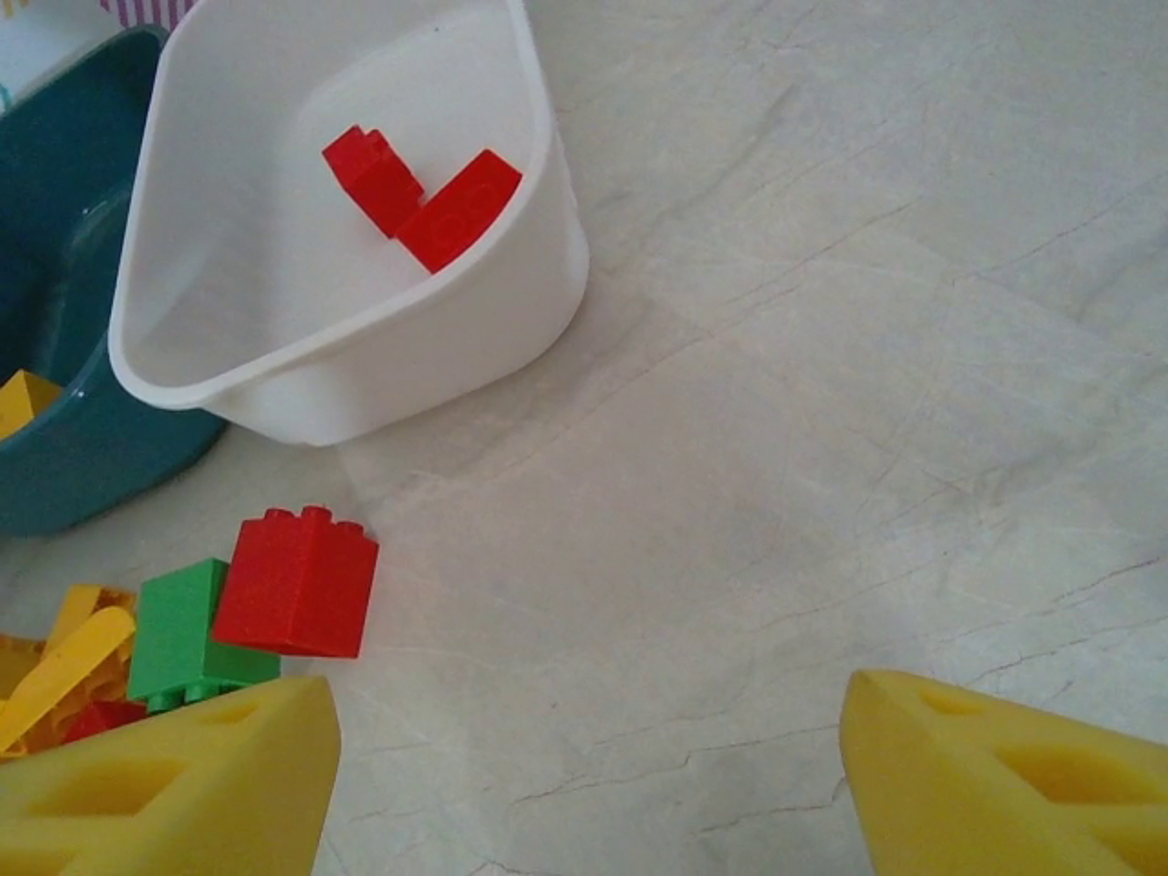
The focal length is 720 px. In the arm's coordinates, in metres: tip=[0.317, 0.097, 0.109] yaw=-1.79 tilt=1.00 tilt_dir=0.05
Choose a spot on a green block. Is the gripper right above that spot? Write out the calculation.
Green block: at (181, 639)
Where the gripper would land: (745, 759)
Error right in the picture: about -0.163 m
Error up in the picture: about 0.037 m
Picture right, in the arm's axes = (cos(yaw), sin(yaw)) = (cos(-1.79), sin(-1.79)) = (-0.217, -0.976)
Picture up, in the arm's axes = (-sin(yaw), cos(yaw)) = (0.976, -0.217)
Move = error right * picture right + error up * picture up = -0.163 * (-0.217, -0.976) + 0.037 * (0.976, -0.217) = (0.071, 0.151) m
Goal = tip + move = (0.317, 0.097) + (0.071, 0.151) = (0.388, 0.248) m
Distance to move = sqrt(0.071^2 + 0.151^2) = 0.167 m
Lined up (within 0.02 m)? 0.167 >= 0.02, so no
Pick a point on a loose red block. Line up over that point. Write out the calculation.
Loose red block: at (296, 579)
Where the gripper would land: (745, 759)
Error right in the picture: about -0.119 m
Error up in the picture: about 0.051 m
Picture right, in the arm's axes = (cos(yaw), sin(yaw)) = (cos(-1.79), sin(-1.79)) = (-0.217, -0.976)
Picture up, in the arm's axes = (-sin(yaw), cos(yaw)) = (0.976, -0.217)
Move = error right * picture right + error up * picture up = -0.119 * (-0.217, -0.976) + 0.051 * (0.976, -0.217) = (0.076, 0.105) m
Goal = tip + move = (0.317, 0.097) + (0.076, 0.105) = (0.393, 0.202) m
Distance to move = sqrt(0.076^2 + 0.105^2) = 0.130 m
Lined up already (within 0.02 m)? 0.130 >= 0.02, so no
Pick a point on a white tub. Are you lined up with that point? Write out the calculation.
White tub: at (365, 365)
Where the gripper would land: (745, 759)
Error right in the picture: about -0.089 m
Error up in the picture: about 0.107 m
Picture right, in the arm's axes = (cos(yaw), sin(yaw)) = (cos(-1.79), sin(-1.79)) = (-0.217, -0.976)
Picture up, in the arm's axes = (-sin(yaw), cos(yaw)) = (0.976, -0.217)
Move = error right * picture right + error up * picture up = -0.089 * (-0.217, -0.976) + 0.107 * (0.976, -0.217) = (0.124, 0.064) m
Goal = tip + move = (0.317, 0.097) + (0.124, 0.064) = (0.441, 0.161) m
Distance to move = sqrt(0.124^2 + 0.064^2) = 0.140 m
Lined up (within 0.02 m)? 0.140 >= 0.02, so no
